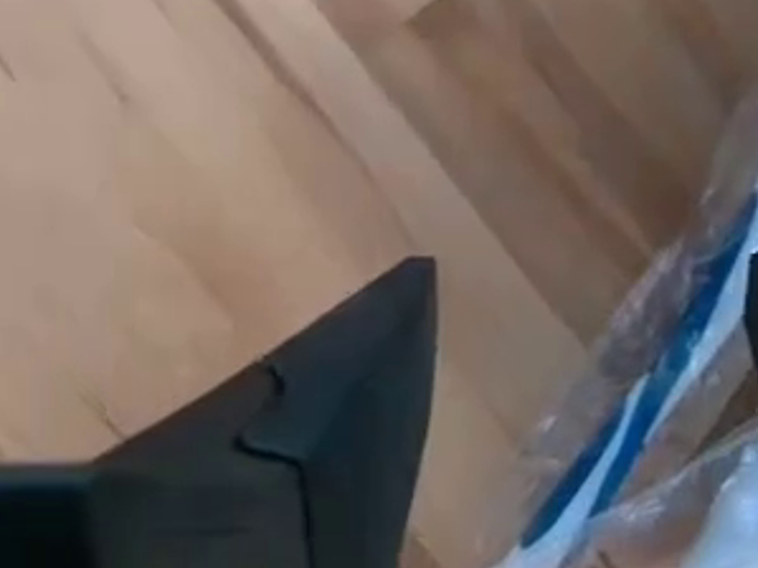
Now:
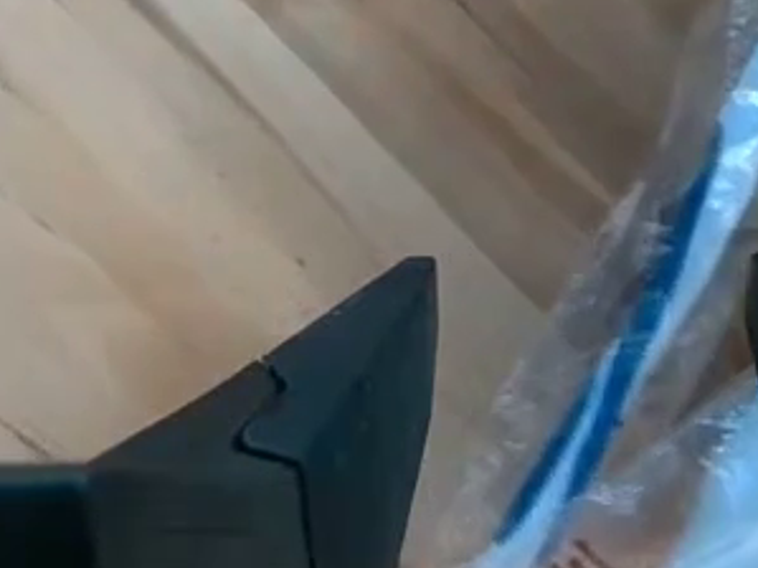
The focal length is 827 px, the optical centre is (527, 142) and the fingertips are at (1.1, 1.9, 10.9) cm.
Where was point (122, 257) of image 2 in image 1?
[212, 264]
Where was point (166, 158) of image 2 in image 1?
[258, 174]
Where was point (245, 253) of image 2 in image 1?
[322, 269]
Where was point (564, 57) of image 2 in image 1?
[625, 121]
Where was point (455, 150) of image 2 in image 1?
[519, 194]
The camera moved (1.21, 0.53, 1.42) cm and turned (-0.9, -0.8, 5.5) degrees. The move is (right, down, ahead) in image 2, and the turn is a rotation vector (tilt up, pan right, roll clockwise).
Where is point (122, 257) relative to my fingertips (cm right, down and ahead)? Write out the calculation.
In image 1: (212, 264)
Lens distortion: small
With the camera's turn undone = (212, 264) rotated by (0.9, 0.8, -5.5) degrees = (238, 279)
Parallax in x = 238 - 122 = 116 px
Pixels from centre = 238 - 527 = -289 px
Depth = (focal length × move right - pixels from centre × move ahead) / parallax = (827 × 1.21 - (-289) × 1.42) / 116 = (1000.67 - (-410.38)) / 116 = 1411.05 / 116 = 12.2 cm
Right of the camera = (x - centre x) × depth / focal length = (122 - 527) × 12.2 / 827 = -6.0 cm
Down from the camera = (y - centre y) × depth / focal length = (257 - 142) × 12.2 / 827 = 1.7 cm
Offset = (right, down, depth) - fingertips = (-6.0, 1.7, 12.2) - (1.1, 1.9, 10.9) = (-7.1, -0.2, 1.3) cm
Would closing now pinch that exact spot? no
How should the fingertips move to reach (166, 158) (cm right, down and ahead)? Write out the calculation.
In image 1: (258, 174)
Lens distortion: small
With the camera's turn undone = (258, 174) rotated by (0.9, 0.8, -5.5) degrees = (275, 186)
Parallax in x = 275 - 166 = 109 px
Pixels from centre = 275 - 527 = -252 px
Depth = (focal length × move right - pixels from centre × move ahead) / parallax = (827 × 1.21 - (-252) × 1.42) / 109 = (1000.67 - (-357.84)) / 109 = 1358.51 / 109 = 12.5 cm
Right of the camera = (x - centre x) × depth / focal length = (166 - 527) × 12.5 / 827 = -5.5 cm
Down from the camera = (y - centre y) × depth / focal length = (158 - 142) × 12.5 / 827 = 0.2 cm
Offset = (right, down, depth) - fingertips = (-5.5, 0.2, 12.5) - (1.1, 1.9, 10.9) = (-6.6, -1.7, 1.6) cm
Would closing now pinch that exact spot? no
